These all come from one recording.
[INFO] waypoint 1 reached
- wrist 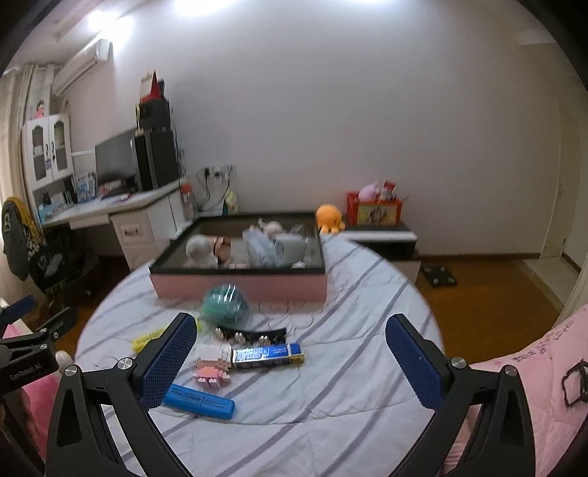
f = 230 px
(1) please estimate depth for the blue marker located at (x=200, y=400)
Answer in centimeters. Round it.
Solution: 17
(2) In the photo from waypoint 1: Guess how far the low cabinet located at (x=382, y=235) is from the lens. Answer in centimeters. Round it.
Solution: 122
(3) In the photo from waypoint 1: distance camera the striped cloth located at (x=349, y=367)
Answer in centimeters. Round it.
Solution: 22
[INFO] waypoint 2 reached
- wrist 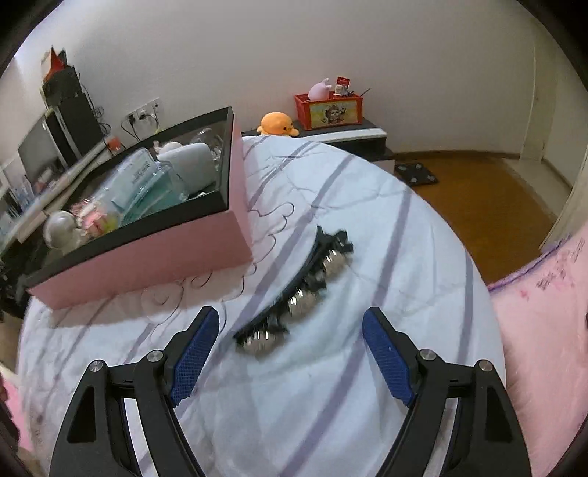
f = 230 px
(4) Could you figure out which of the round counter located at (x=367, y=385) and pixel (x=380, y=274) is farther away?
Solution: pixel (x=380, y=274)
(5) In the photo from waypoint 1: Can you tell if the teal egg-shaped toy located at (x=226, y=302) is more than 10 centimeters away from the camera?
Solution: Yes
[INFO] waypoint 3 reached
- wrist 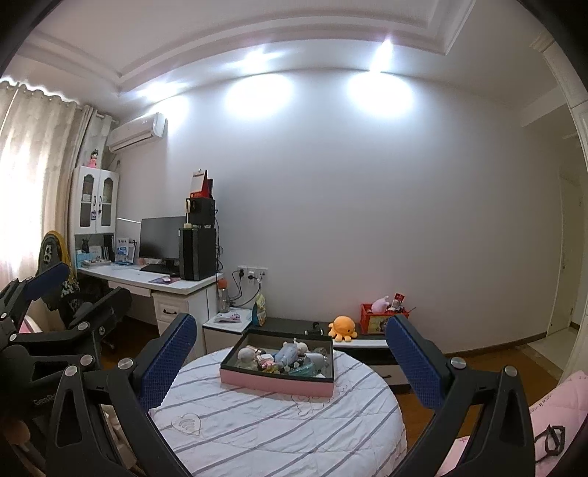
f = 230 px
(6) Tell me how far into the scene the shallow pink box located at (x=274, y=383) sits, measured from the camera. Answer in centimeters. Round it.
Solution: 46
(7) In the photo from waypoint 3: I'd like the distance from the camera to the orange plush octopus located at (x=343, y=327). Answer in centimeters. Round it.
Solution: 136
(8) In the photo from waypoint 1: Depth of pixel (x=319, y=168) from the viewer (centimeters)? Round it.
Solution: 139
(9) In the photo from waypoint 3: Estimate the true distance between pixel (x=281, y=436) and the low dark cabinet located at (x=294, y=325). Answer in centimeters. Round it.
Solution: 129
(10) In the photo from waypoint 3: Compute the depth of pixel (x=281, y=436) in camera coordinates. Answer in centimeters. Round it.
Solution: 32
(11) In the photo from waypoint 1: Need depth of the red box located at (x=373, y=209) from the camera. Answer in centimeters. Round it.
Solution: 127
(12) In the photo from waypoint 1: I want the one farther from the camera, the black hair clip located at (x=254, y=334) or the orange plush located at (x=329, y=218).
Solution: orange plush
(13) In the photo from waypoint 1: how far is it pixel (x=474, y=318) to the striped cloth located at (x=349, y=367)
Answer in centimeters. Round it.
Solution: 142
